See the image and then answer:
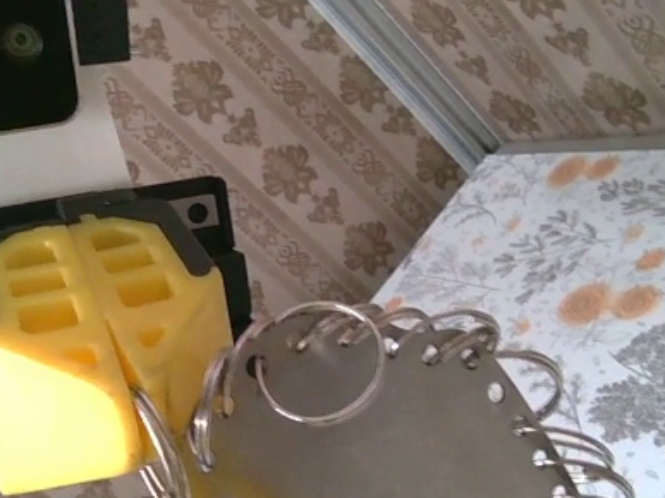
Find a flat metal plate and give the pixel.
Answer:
(418,438)

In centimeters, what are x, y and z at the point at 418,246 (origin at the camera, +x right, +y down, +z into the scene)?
(9.5, -0.2, 77.9)

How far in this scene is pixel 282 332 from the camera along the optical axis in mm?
114

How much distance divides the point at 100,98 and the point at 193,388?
8.9 cm

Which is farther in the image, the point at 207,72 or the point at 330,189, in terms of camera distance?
the point at 330,189

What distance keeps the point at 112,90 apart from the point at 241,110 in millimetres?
142

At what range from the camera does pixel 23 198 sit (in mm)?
164

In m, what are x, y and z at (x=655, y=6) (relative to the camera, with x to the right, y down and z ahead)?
(0.235, -0.177, 0.534)

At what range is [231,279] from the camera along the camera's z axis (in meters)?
0.19

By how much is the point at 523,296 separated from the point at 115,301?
19.99 inches

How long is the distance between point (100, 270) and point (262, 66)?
66.0 centimetres

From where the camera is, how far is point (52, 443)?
10.8cm

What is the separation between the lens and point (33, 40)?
15.0 cm

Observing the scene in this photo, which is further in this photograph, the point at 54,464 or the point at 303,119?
the point at 303,119

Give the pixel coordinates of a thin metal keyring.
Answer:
(170, 481)

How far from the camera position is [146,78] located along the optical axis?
71.0 centimetres

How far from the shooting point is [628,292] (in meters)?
0.51

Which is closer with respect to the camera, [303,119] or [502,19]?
[502,19]

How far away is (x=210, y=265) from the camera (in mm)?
137
